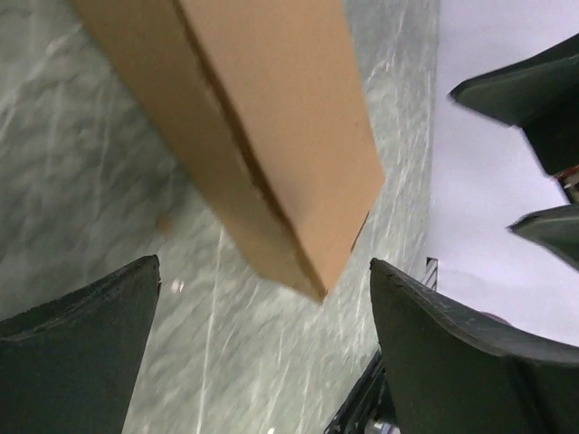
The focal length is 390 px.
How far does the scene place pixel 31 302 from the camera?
130 millimetres

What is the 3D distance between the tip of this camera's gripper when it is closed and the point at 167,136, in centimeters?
6.8

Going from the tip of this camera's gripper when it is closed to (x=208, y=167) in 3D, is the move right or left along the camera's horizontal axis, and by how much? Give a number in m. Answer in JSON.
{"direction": "left", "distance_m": 0.024}

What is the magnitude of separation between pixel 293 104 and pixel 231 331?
0.136 m

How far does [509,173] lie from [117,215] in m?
0.569

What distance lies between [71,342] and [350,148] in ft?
0.527

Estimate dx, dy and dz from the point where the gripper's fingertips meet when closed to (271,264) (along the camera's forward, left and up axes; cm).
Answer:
(6.0, 0.0, -0.7)

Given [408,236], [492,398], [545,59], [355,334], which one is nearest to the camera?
[492,398]

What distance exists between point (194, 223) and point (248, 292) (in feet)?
0.212

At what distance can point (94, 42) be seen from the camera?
137 millimetres

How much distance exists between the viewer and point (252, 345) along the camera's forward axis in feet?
0.807

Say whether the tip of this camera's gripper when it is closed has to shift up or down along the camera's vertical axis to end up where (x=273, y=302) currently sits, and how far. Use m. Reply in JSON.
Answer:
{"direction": "down", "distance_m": 0.038}

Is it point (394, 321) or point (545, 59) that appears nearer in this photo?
point (394, 321)

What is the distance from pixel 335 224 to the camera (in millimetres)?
204

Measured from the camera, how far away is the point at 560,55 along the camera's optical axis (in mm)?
202

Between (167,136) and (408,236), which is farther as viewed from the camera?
(408,236)

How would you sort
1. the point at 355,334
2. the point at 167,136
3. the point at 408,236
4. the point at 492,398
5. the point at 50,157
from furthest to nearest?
the point at 408,236, the point at 355,334, the point at 167,136, the point at 50,157, the point at 492,398

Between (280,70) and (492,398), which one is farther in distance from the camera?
(280,70)

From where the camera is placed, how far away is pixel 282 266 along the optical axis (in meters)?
0.201

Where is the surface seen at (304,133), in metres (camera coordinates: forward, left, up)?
(0.167, -0.006, 0.036)

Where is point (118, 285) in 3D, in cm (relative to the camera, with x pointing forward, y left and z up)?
(11.1, 4.9, -2.0)

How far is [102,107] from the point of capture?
0.469 ft

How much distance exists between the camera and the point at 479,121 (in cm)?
56.2

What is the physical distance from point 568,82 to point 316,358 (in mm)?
258

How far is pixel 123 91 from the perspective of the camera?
15.0cm

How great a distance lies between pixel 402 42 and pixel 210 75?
1.121 feet

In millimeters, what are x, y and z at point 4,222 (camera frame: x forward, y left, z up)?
(121, 91, -2)
